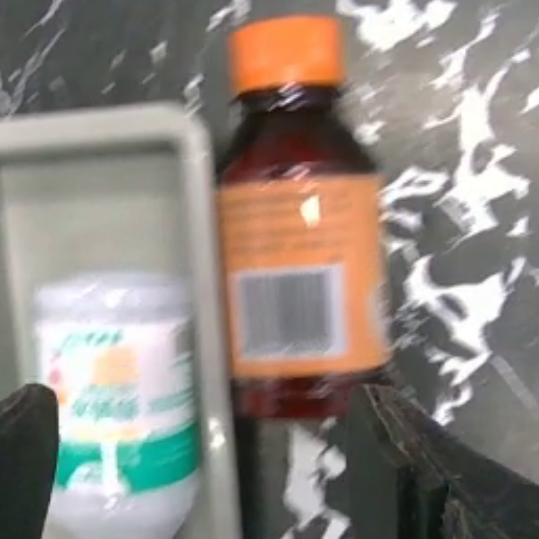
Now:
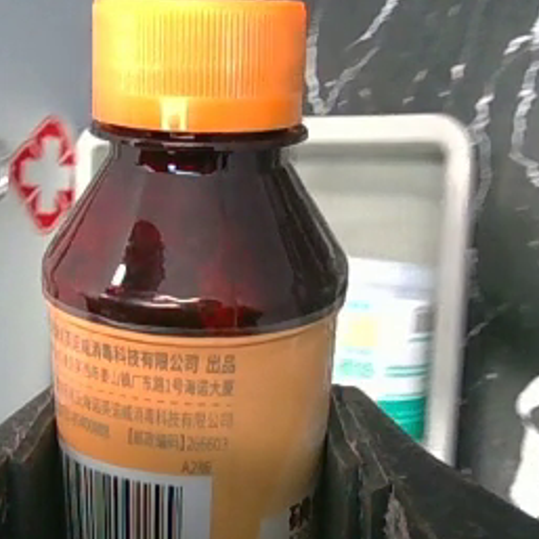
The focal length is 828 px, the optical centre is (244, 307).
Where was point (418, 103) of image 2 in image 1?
[120, 91]
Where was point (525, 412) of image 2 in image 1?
hidden
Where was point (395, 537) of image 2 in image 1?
on the gripper
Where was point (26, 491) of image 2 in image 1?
on the gripper
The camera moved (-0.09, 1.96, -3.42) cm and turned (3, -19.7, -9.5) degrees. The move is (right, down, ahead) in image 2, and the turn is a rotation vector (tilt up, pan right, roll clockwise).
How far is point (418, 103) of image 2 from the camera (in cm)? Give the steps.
Match in image 1: (120, 91)
Lens distortion: small
With the camera's turn undone = (120, 91) rotated by (-3, 19.7, 9.5) degrees = (440, 140)
Parallax in y = 140 - 103 = 37 px
Pixels from centre = 140 - 307 = -167 px
Depth = (focal length × move down - pixels from centre × move ahead) / parallax = (828 × 1.96 - (-167) × (-3.42)) / 37 = (1622.88 - 571.14) / 37 = 1051.74 / 37 = 28.4 cm
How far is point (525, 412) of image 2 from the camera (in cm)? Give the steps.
Match in image 1: hidden, so can't triangulate
Depth ≈ 26.4 cm
